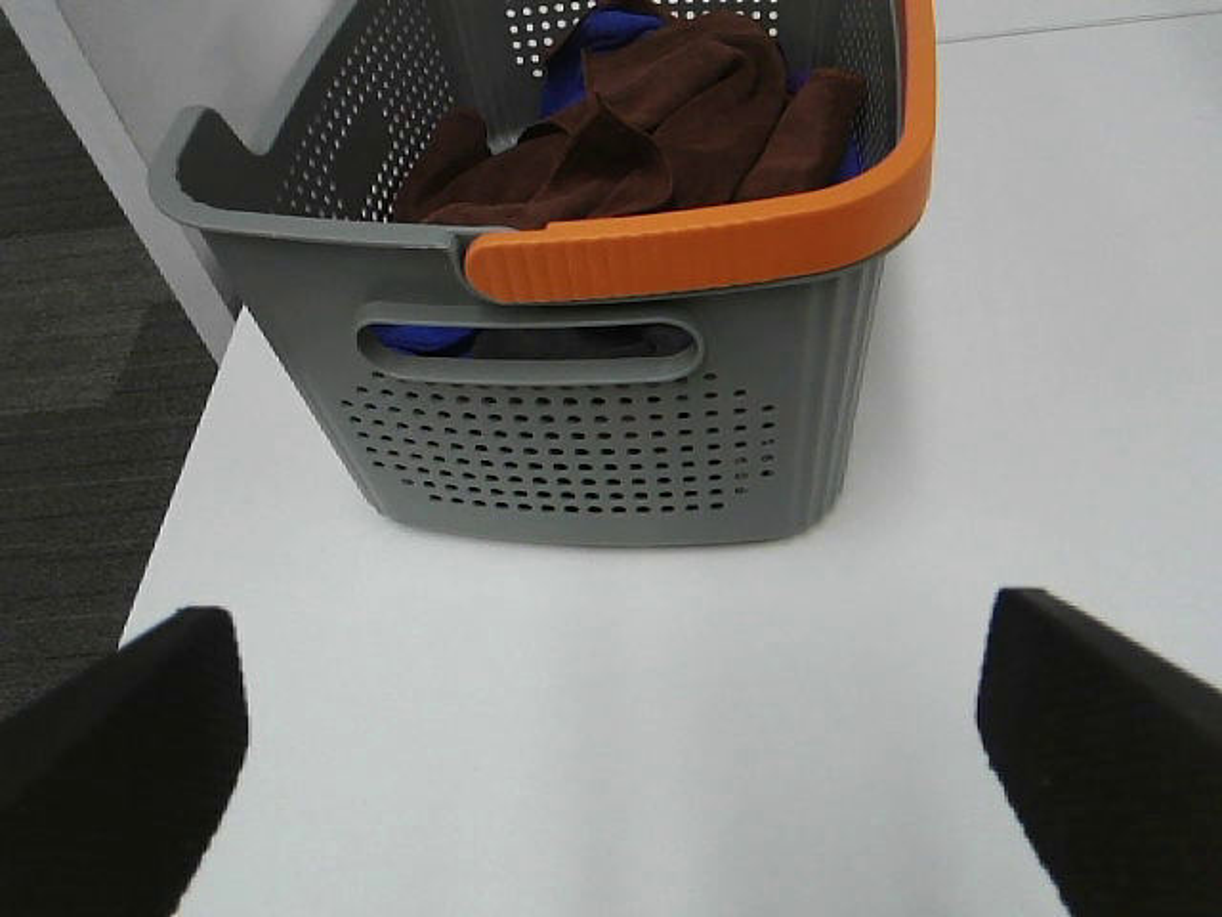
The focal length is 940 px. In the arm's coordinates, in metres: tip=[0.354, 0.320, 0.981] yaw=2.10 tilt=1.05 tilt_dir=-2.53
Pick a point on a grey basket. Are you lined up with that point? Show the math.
Grey basket: at (707, 444)
Going straight down, the gripper lands: below the image
Offset right in the image: about 0.018 m
Offset up in the image: about 0.168 m
Image right, in the arm's axes = (cos(yaw), sin(yaw)) = (cos(2.10), sin(2.10)) = (-0.505, 0.863)
Image up, in the arm's axes = (-sin(yaw), cos(yaw)) = (-0.863, -0.505)
Move = offset right * image right + offset up * image up = 0.018 * (-0.505, 0.863) + 0.168 * (-0.863, -0.505) = (-0.154, -0.069) m
Goal = tip + move = (0.354, 0.320) + (-0.154, -0.069) = (0.200, 0.251) m
Length of the move = sqrt((-0.154)^2 + (-0.069)^2) = 0.169 m
Lined up (within 0.02 m)? 0.169 >= 0.02, so no
